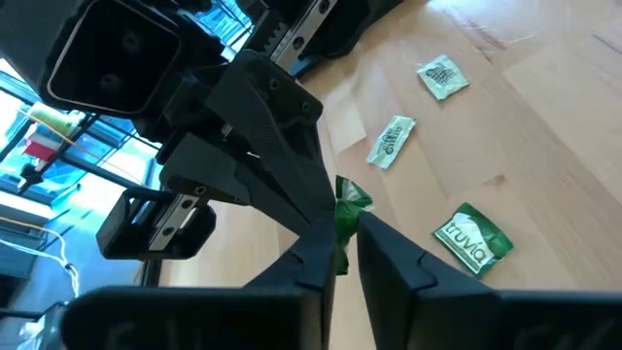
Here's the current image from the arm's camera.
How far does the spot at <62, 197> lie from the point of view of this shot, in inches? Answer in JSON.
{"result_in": 143.4}
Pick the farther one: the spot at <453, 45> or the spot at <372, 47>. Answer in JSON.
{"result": "spot at <372, 47>"}
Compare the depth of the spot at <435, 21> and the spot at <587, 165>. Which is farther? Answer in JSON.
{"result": "spot at <435, 21>"}
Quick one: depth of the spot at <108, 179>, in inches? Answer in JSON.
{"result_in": 111.2}
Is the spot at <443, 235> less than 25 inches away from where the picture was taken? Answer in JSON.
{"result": true}
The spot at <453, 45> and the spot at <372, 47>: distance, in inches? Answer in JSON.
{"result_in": 4.8}
